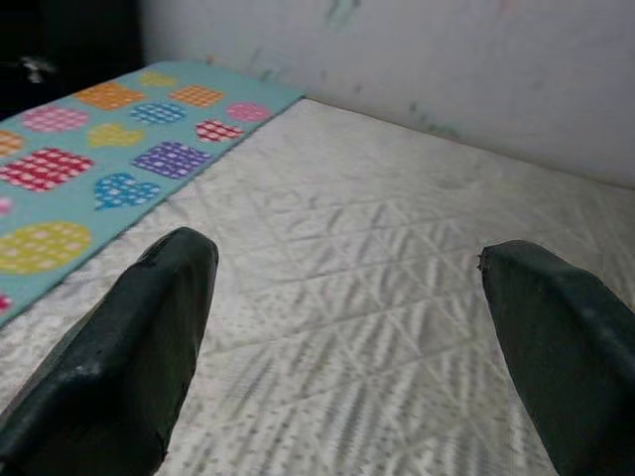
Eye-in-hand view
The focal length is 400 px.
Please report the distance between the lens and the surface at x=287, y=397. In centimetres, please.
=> About 49.2 cm
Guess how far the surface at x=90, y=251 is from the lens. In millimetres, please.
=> About 632 mm
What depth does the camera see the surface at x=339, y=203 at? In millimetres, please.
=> About 846 mm
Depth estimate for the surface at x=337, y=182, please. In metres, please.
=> About 0.910 m
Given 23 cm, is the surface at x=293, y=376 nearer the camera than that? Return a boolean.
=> False
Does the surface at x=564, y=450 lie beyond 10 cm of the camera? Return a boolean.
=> False
